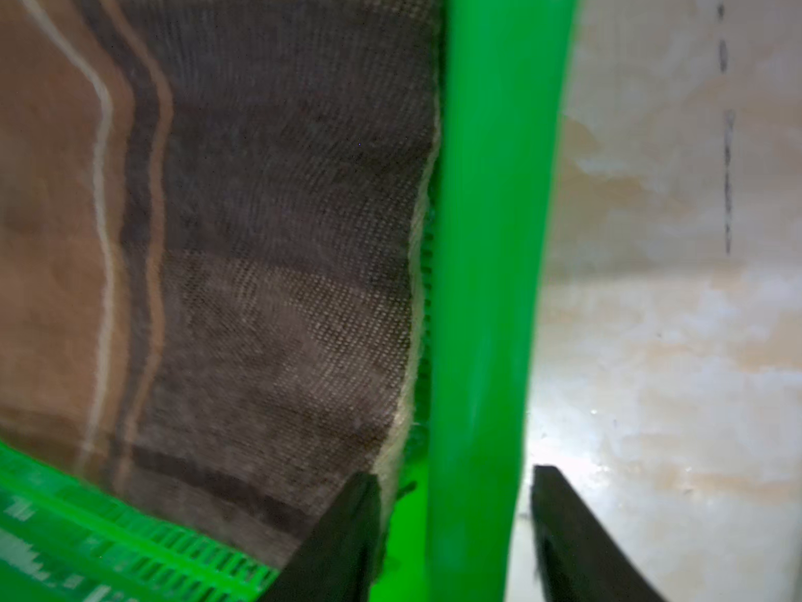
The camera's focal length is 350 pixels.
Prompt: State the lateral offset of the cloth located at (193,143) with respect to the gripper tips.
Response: Left 8.7 cm

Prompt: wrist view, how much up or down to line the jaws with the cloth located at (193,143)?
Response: Up 8.0 cm

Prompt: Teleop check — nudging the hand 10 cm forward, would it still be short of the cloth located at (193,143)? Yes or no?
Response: No

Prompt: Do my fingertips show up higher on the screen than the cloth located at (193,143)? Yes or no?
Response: No

